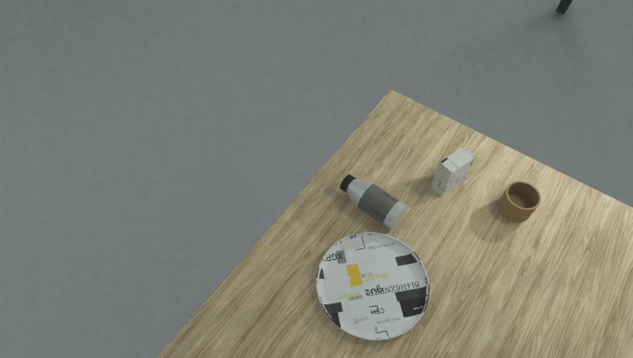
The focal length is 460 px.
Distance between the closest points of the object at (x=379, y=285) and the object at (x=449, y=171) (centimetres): 12
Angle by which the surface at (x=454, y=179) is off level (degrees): 90
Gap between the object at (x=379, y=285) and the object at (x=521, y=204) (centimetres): 17
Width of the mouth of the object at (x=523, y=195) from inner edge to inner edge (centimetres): 5
